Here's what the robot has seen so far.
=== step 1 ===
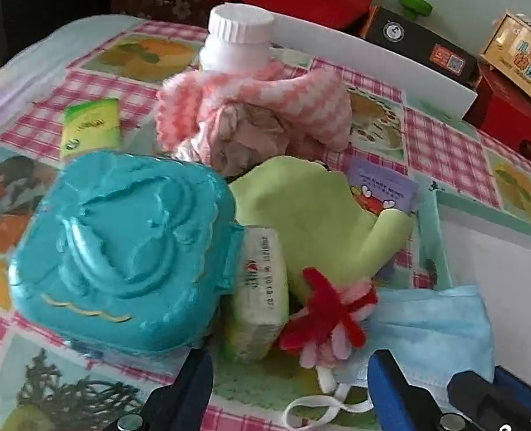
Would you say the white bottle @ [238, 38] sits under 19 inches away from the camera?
Yes.
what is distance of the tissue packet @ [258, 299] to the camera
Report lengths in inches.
5.1 inches.
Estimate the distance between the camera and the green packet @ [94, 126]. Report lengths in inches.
9.0 inches.
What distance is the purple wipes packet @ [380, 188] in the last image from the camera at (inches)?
10.1 inches.
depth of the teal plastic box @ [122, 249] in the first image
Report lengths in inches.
4.0 inches.
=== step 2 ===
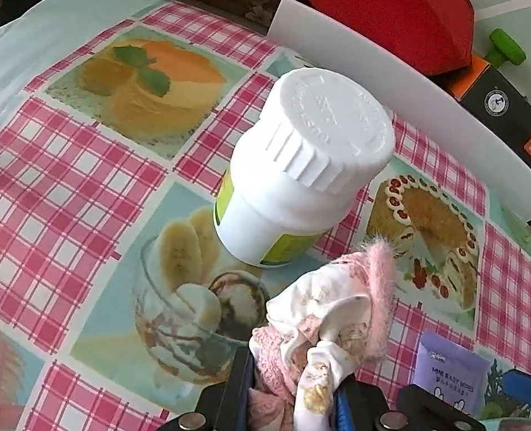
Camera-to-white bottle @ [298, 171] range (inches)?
4.4 inches.
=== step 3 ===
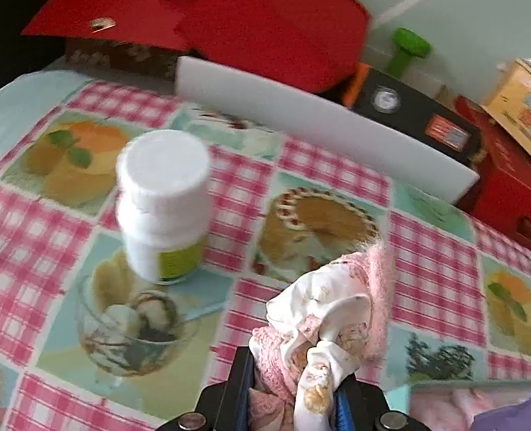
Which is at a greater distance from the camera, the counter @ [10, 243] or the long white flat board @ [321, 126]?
The long white flat board.
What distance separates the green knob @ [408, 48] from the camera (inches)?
20.1 inches.
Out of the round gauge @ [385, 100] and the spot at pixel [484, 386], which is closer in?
The spot at pixel [484, 386].
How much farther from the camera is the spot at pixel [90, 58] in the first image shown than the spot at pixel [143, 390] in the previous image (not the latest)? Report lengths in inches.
7.6 inches.
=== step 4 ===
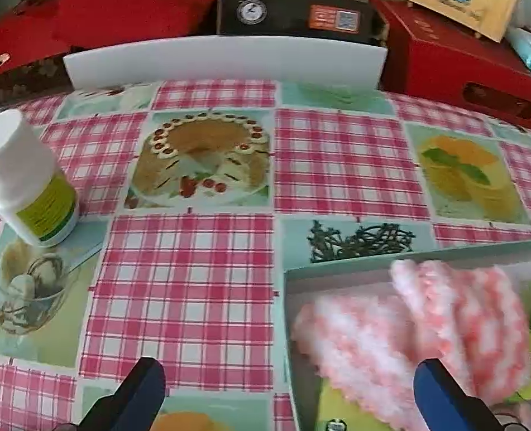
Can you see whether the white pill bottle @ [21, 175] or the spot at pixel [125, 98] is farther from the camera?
The spot at pixel [125, 98].
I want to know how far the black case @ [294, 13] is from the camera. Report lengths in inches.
13.2 inches.
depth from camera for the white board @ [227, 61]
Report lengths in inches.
14.5 inches.
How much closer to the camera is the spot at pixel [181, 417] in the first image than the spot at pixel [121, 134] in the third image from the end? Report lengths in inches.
4.9 inches.
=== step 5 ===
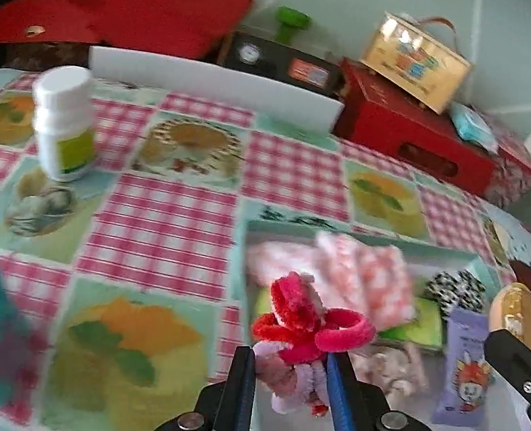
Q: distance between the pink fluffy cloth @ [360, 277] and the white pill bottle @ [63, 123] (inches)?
10.4 inches.
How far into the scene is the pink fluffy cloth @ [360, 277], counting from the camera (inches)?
9.1 inches.
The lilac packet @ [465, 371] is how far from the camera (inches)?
8.7 inches.
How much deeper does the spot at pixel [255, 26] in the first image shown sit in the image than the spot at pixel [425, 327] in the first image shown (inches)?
2.7 inches.
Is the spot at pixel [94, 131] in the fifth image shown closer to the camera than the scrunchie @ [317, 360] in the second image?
No.
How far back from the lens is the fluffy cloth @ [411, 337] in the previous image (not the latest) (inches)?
5.5 inches.
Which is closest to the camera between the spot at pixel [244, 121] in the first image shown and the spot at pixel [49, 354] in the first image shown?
The spot at pixel [49, 354] in the first image shown.
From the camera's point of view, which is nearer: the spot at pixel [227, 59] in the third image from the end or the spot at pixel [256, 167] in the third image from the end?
The spot at pixel [256, 167] in the third image from the end.
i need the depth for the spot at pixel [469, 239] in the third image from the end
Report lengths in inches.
13.3 inches.
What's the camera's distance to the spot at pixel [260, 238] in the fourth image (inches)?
9.0 inches.
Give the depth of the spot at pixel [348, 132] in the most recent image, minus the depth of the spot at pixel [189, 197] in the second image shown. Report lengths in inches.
14.4 inches.
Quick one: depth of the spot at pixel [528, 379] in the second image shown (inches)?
6.0 inches.
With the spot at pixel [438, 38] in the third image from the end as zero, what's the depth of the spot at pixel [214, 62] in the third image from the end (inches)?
-5.4 inches.
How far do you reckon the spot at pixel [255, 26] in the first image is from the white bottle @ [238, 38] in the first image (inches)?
0.5 inches.
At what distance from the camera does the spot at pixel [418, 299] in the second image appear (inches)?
8.2 inches.
